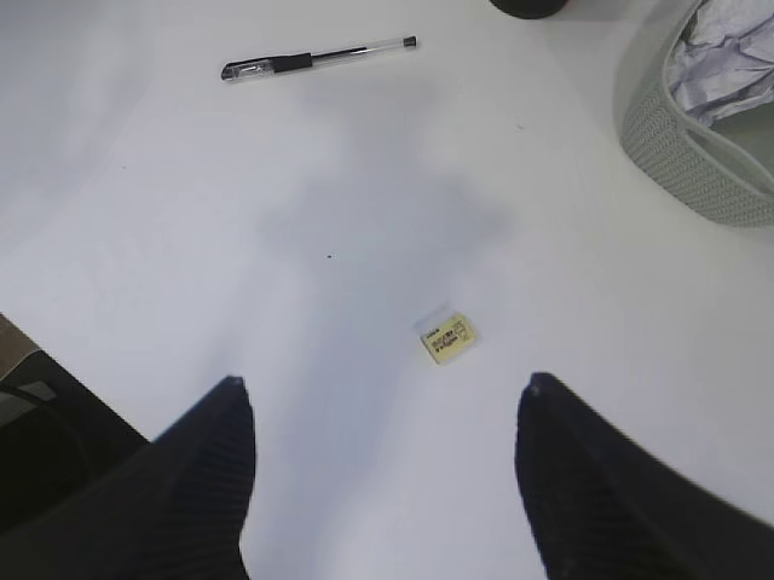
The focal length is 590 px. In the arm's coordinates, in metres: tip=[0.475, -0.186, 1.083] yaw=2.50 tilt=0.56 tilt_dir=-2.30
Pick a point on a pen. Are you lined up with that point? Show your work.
Pen: at (267, 65)
Going straight down, the gripper lands at: (353, 357)
Offset right in the image ≈ -0.063 m
Offset up in the image ≈ 0.219 m
Image right, in the arm's axes = (cos(yaw), sin(yaw)) = (cos(2.50), sin(2.50)) = (-0.801, 0.598)
Image up, in the arm's axes = (-sin(yaw), cos(yaw)) = (-0.598, -0.801)
Move = offset right × image right + offset up × image up = -0.063 × (-0.801, 0.598) + 0.219 × (-0.598, -0.801) = (-0.080, -0.213) m
Target = tip + move = (0.475, -0.186) + (-0.080, -0.213) = (0.395, -0.399) m
Distance to move = √((-0.080)² + (-0.213)²) = 0.228 m
Lined up (within 0.02 m)? 0.228 ≥ 0.02, so no
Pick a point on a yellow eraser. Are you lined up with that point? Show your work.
Yellow eraser: at (452, 337)
Going straight down, the gripper lands at: (353, 357)
Offset right in the image ≈ 0.068 m
Offset up in the image ≈ 0.012 m
Image right, in the arm's axes = (cos(yaw), sin(yaw)) = (cos(2.50), sin(2.50)) = (-0.801, 0.598)
Image up, in the arm's axes = (-sin(yaw), cos(yaw)) = (-0.598, -0.801)
Move = offset right × image right + offset up × image up = 0.068 × (-0.801, 0.598) + 0.012 × (-0.598, -0.801) = (-0.062, 0.031) m
Target = tip + move = (0.475, -0.186) + (-0.062, 0.031) = (0.413, -0.155) m
Distance to move = √((-0.062)² + 0.031²) = 0.069 m
Lined up (within 0.02 m)? 0.069 ≥ 0.02, so no
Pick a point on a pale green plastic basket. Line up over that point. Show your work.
Pale green plastic basket: at (718, 178)
Going straight down, the gripper lands at: (353, 357)
Offset right in the image ≈ 0.235 m
Offset up in the image ≈ 0.113 m
Image right, in the arm's axes = (cos(yaw), sin(yaw)) = (cos(2.50), sin(2.50)) = (-0.801, 0.598)
Image up, in the arm's axes = (-sin(yaw), cos(yaw)) = (-0.598, -0.801)
Move = offset right × image right + offset up × image up = 0.235 × (-0.801, 0.598) + 0.113 × (-0.598, -0.801) = (-0.256, 0.050) m
Target = tip + move = (0.475, -0.186) + (-0.256, 0.050) = (0.219, -0.136) m
Distance to move = √((-0.256)² + 0.050²) = 0.261 m
Lined up to begin with (within 0.02 m)? 0.261 ≥ 0.02, so no
